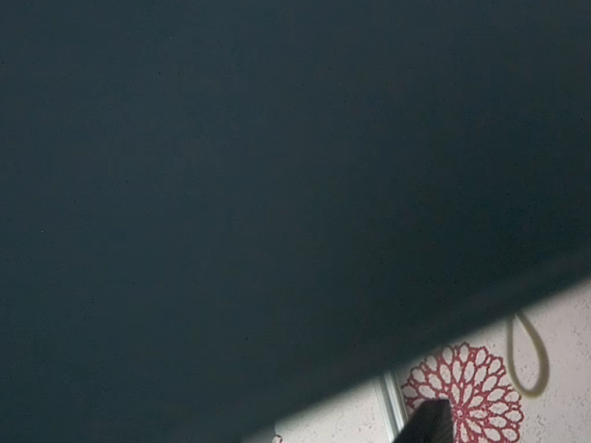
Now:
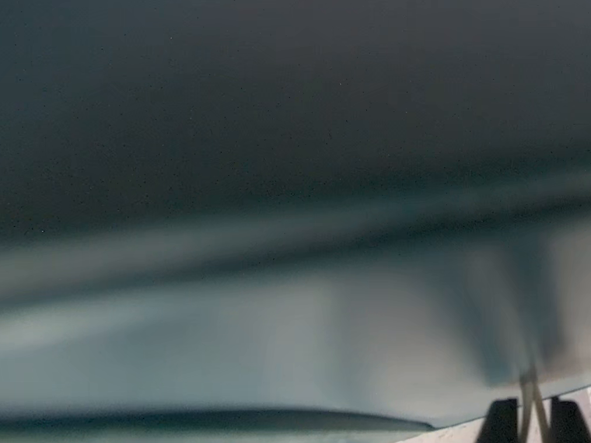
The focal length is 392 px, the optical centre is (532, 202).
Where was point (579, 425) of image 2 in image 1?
on the gripper
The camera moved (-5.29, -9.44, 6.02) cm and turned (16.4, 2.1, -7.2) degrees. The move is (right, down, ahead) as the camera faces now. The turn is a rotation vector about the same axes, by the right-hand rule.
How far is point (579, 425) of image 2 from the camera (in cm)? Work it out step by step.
Match in image 1: it moves with the camera, so can't triangulate
Depth ≈ 8.2 cm
